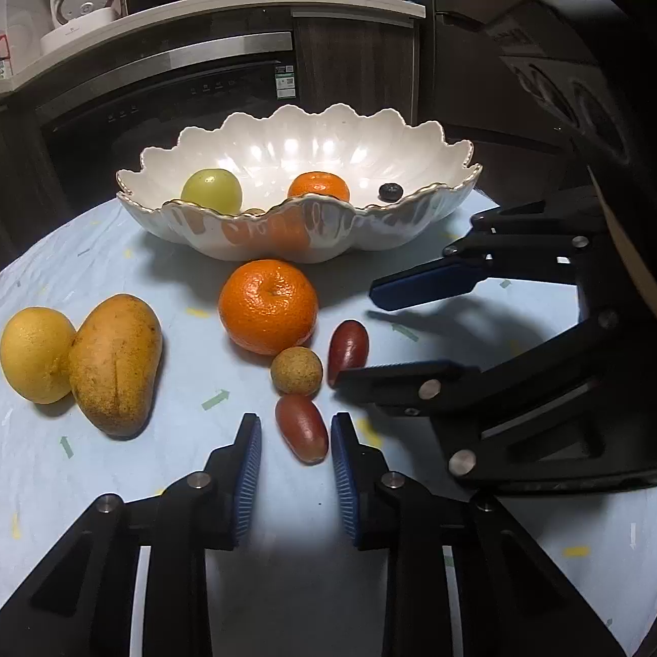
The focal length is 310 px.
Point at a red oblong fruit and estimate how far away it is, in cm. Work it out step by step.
Location: (301, 425)
Edges: (287, 394), (318, 462)
Size in the image = sqrt((318 - 287)^2 + (462 - 394)^2) = 75 px
Physical size ≈ 3.0 cm
Distance = focal length * physical size / size in the image = 310 * 3.0 / 75 = 12.4 cm
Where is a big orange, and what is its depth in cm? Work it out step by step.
Location: (268, 302)
Edges: (223, 324), (312, 287)
Size in the image = sqrt((312 - 223)^2 + (324 - 287)^2) = 96 px
Physical size ≈ 4.4 cm
Distance = focal length * physical size / size in the image = 310 * 4.4 / 96 = 14.2 cm
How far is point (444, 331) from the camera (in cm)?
15.4
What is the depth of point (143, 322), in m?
0.141
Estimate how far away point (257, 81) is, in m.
0.493
